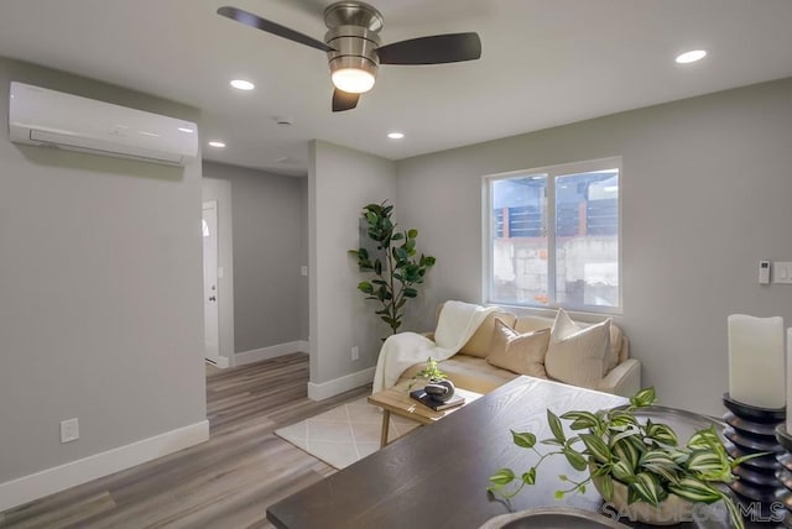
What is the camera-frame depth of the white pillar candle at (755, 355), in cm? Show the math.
Edges: (755, 316), (754, 407)
Real span across the line of sight: about 19.2 cm
Span in pixels = sqrt((755 - 754)^2 + (407 - 316)^2) = 91 px
Focal length: about 390 px
Distance from the camera = focal length * real span / span in pixels = 390 * 19.2 / 91 = 82.3 cm
